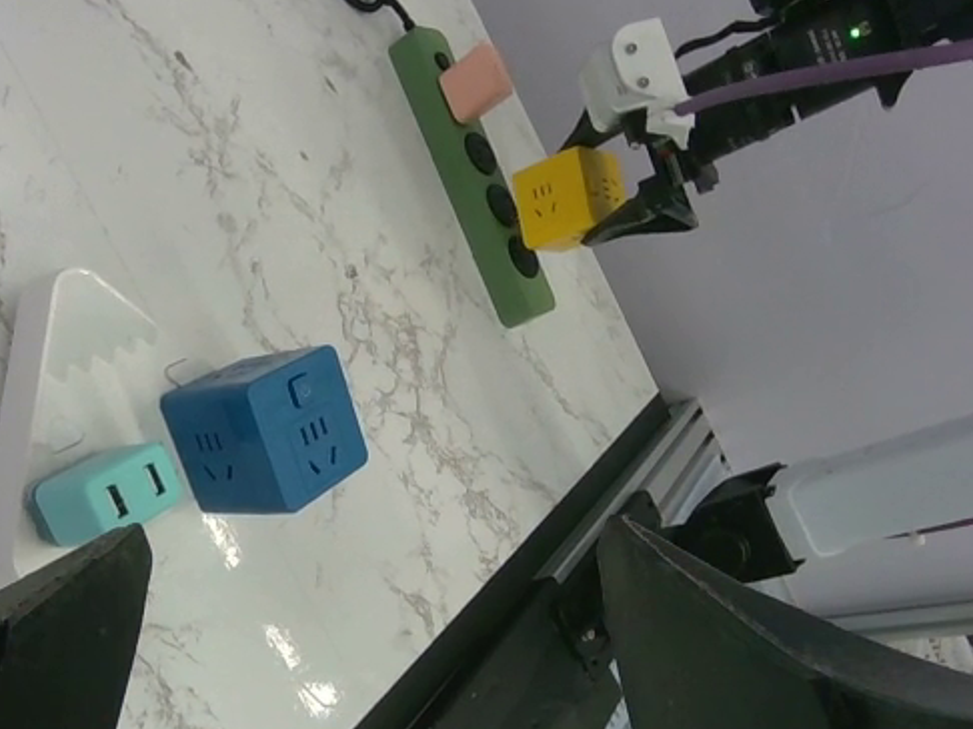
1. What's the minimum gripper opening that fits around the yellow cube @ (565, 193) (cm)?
It measures about 7.6 cm.
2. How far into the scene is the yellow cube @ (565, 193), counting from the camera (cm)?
It's roughly 56.7 cm from the lens.
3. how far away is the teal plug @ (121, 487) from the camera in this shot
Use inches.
About 11.1 in.
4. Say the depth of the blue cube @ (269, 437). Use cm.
Somewhere near 32.1 cm.
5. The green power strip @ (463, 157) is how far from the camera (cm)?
Estimated at 61.5 cm.
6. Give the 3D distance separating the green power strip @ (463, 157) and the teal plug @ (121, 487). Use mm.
~440 mm
